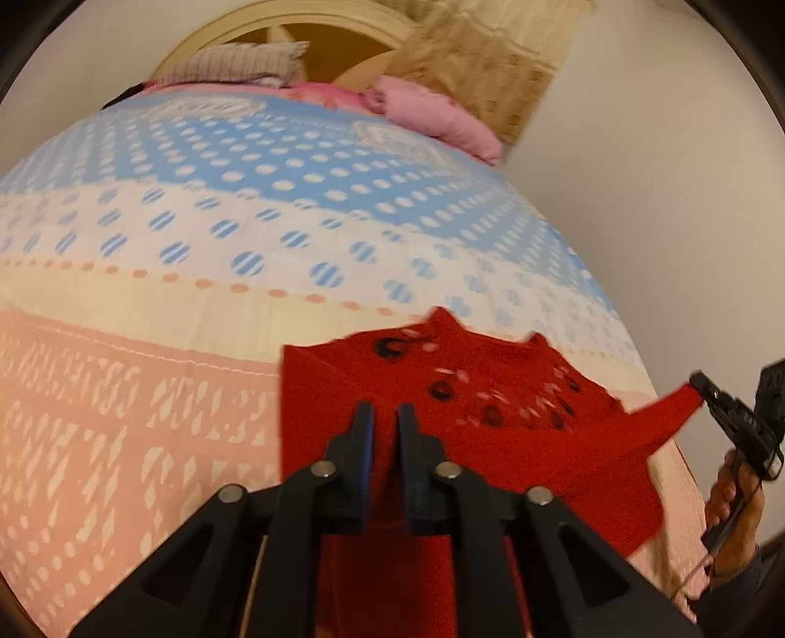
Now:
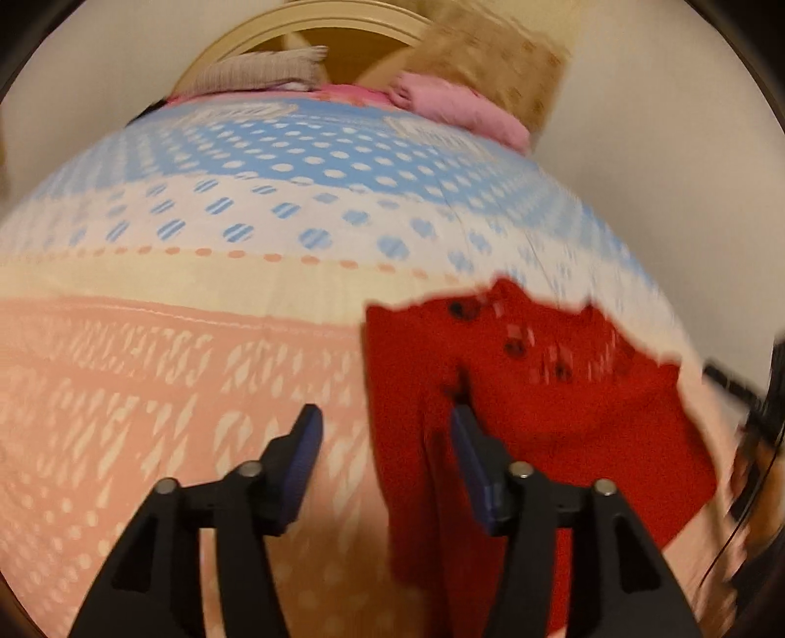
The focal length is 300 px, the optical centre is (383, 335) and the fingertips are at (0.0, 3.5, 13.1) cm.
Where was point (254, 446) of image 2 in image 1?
[175, 482]
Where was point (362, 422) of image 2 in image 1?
[273, 466]
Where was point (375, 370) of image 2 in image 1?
[288, 413]
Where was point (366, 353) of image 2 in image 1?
[281, 394]
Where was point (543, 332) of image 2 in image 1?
[477, 370]
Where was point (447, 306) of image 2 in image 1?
[372, 343]
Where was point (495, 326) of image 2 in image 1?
[423, 365]
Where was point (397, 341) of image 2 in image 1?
[313, 381]
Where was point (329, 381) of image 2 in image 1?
[245, 421]
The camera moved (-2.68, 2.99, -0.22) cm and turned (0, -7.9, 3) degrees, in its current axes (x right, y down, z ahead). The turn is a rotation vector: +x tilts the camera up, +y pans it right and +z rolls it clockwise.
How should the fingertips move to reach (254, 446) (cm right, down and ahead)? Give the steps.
In image 1: (175, 482)
Lens distortion: too large to triangulate
Depth ≈ 14.3 cm
Right of the camera ≈ -6.9 cm
Down from the camera ≈ 6.0 cm
From the fingertips = (right, down, depth) - fingertips = (-6.9, 6.0, 14.3) - (0.0, 3.5, 13.1) = (-6.9, 2.5, 1.2) cm
Would the fingertips close on that exact spot? no
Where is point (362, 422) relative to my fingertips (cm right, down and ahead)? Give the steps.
In image 1: (273, 466)
Lens distortion: too large to triangulate
Depth ≈ 16.8 cm
Right of the camera = (x - centre x) · depth / focal length = (362 - 383) · 16.8 / 300 = -1.2 cm
Down from the camera = (y - centre y) · depth / focal length = (422 - 335) · 16.8 / 300 = 4.9 cm
From the fingertips = (right, down, depth) - fingertips = (-1.2, 4.9, 16.8) - (0.0, 3.5, 13.1) = (-1.2, 1.4, 3.7) cm
Would the fingertips close on that exact spot? no
